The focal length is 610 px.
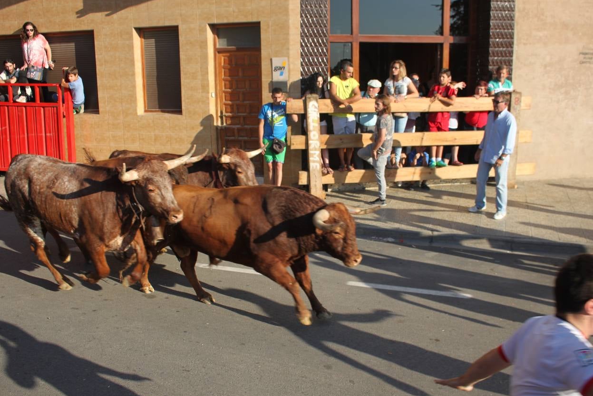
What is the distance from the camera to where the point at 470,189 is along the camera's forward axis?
1166 centimetres

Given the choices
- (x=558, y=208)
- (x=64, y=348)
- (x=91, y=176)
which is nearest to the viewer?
(x=64, y=348)

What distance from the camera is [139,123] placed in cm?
1307

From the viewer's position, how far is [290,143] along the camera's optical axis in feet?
36.5

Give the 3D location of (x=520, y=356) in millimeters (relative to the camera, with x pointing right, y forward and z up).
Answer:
(960, 2600, -680)

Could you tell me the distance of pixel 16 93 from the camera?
1336 cm

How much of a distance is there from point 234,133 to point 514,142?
552 centimetres

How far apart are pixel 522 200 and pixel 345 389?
23.9 ft

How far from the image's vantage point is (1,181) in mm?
12903

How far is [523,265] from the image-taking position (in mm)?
7591

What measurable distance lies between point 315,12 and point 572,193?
19.1 feet

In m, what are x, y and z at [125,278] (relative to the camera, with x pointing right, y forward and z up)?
(-1.78, 6.33, -0.84)

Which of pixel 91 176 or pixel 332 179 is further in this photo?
pixel 332 179

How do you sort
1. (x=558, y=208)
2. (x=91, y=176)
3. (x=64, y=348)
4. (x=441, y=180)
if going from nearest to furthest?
(x=64, y=348), (x=91, y=176), (x=558, y=208), (x=441, y=180)

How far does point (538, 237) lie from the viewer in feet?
27.7

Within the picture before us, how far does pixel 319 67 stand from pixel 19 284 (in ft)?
22.6

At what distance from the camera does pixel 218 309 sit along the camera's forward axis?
6173mm

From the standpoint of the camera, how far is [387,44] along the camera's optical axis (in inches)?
506

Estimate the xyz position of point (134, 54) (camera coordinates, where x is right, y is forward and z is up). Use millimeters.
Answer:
(-3399, 12822, 3014)

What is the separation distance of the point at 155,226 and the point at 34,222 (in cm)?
172

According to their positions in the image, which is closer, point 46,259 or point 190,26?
point 46,259

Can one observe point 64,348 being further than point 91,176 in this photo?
No

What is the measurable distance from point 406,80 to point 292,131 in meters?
2.32
